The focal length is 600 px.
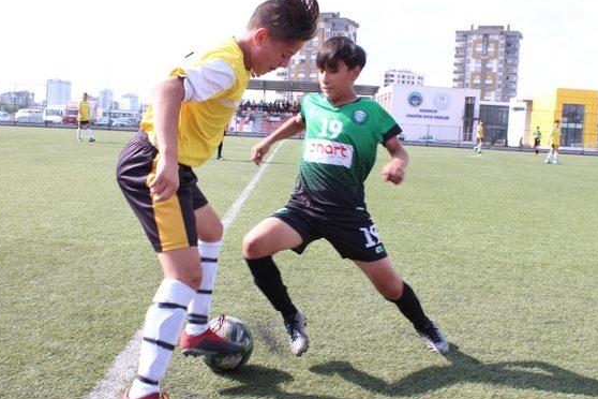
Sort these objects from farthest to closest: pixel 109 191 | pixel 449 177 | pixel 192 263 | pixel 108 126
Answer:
pixel 108 126, pixel 449 177, pixel 109 191, pixel 192 263

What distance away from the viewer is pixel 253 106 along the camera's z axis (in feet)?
228

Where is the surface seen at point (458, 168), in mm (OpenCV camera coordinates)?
(5315, -1020, 20044)

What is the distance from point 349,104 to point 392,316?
4.92 feet

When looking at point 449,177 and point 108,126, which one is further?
point 108,126

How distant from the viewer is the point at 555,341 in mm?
3663

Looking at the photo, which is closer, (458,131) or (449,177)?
(449,177)

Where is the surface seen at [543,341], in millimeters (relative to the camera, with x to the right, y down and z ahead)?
(1502, 871, 3663)

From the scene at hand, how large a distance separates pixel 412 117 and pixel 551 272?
56828 millimetres

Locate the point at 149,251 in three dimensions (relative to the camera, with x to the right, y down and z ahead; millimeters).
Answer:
(-1383, 481, 5599)

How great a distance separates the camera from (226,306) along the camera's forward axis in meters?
4.13

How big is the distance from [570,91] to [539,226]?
54.2 m

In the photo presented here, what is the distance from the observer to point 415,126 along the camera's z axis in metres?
58.5

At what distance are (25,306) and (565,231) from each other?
669 centimetres

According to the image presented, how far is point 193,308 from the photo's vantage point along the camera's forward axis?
10.5 ft

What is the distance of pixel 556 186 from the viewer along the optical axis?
49.9 feet

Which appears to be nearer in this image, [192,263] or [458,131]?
[192,263]

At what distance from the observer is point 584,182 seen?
16.7m

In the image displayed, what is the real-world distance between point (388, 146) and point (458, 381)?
1321 millimetres

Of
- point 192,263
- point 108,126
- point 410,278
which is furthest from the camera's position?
point 108,126

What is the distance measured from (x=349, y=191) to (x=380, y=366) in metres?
0.97

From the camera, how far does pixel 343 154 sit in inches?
133

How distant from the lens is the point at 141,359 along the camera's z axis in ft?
8.21
